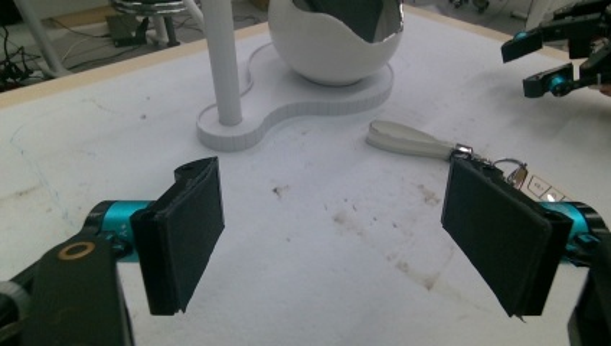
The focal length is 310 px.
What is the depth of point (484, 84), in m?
0.394
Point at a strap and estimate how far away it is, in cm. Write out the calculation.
Location: (414, 139)
Opposite edges: (369, 131), (450, 151)
Span in pixels = sqrt((450 - 369)^2 + (151 - 131)^2) = 83 px
Physical span: about 7.1 cm
Distance from the camera = focal length * physical span / span in pixels = 310 * 7.1 / 83 = 26.5 cm
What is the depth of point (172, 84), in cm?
33.9
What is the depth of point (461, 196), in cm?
9.7
